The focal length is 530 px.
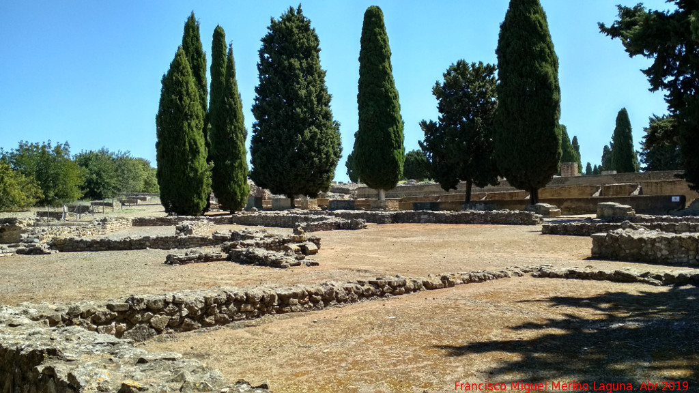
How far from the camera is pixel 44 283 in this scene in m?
10.1

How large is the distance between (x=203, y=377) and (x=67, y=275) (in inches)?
365

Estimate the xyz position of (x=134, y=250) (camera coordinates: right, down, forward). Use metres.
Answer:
(-6.68, 1.68, 16.50)

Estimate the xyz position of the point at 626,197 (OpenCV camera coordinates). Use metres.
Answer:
(13.64, 0.05, 26.20)

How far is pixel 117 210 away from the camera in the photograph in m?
42.3

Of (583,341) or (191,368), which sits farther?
(583,341)

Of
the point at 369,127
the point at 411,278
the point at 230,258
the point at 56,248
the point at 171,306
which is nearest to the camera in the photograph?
the point at 171,306

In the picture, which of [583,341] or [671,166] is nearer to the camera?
[583,341]

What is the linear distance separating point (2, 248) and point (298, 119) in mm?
22749

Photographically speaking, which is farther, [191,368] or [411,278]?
[411,278]

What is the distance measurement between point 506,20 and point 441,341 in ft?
86.8

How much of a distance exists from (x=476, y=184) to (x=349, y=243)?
1699 centimetres

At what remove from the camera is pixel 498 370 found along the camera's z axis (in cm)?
476

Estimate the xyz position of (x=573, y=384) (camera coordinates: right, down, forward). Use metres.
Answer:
(1.82, 1.53, 4.33)

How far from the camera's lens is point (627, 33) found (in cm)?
2122

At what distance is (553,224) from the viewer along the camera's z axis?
19.0 meters

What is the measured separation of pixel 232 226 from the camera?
91.5 feet

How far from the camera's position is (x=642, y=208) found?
25.5 m

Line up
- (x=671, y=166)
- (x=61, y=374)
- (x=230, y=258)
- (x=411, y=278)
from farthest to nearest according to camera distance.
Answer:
(x=671, y=166)
(x=230, y=258)
(x=411, y=278)
(x=61, y=374)

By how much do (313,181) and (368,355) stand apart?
31.9 metres

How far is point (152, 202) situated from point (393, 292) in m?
54.4

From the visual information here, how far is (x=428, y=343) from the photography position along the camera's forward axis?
227 inches

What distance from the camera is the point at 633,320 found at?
6.49 metres
